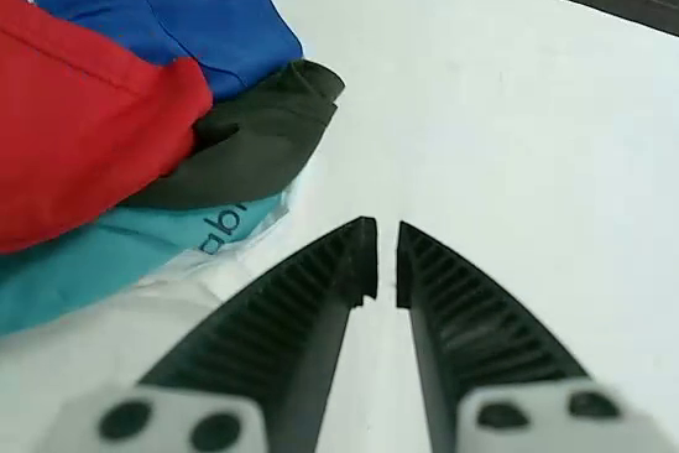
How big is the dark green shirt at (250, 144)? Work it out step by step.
Real size ≈ 11.1 cm
Edge pixels: (191, 209), (323, 66)
Apparent size = √((323 - 191)² + (209 - 66)²) = 195 px
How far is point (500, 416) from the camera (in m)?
0.07
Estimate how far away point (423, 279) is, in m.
0.12
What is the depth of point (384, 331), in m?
0.34
